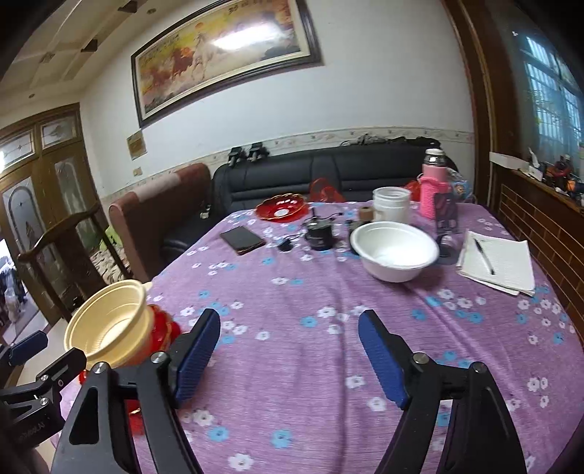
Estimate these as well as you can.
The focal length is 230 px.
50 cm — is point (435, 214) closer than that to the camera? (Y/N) Y
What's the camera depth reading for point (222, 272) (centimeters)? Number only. 46.8
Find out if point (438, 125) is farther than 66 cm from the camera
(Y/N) Y
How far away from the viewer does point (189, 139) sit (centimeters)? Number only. 175.1
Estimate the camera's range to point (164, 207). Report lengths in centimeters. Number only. 137.7
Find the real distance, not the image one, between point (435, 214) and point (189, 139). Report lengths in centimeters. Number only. 208.7
